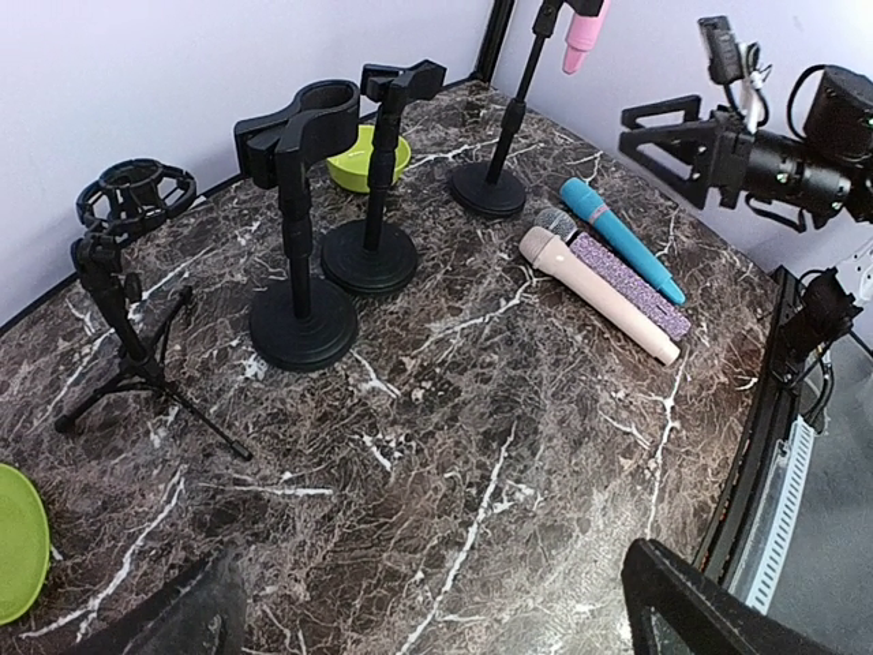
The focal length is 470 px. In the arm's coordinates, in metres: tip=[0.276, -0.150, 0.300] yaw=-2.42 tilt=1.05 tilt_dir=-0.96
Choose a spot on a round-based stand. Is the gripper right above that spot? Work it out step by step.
Round-based stand: pixel (307, 344)
Spot straight below the gripper: (365, 610)
Offset right in the picture ~ -0.067 m
Offset up in the picture ~ 0.233 m
Picture right, in the arm's axes = (cos(yaw), sin(yaw)) = (cos(-2.42), sin(-2.42)) = (-0.751, -0.661)
Picture up, in the arm's axes = (-sin(yaw), cos(yaw)) = (0.661, -0.751)
Move = offset right * picture right + offset up * picture up = -0.067 * (-0.751, -0.661) + 0.233 * (0.661, -0.751) = (0.204, -0.131) m
New position = tip + move = (0.276, -0.150) + (0.204, -0.131) = (0.480, -0.281) m
Distance to move = sqrt(0.204**2 + (-0.131)**2) = 0.242 m
Lined up (within 0.02 m)? 0.242 >= 0.02, so no
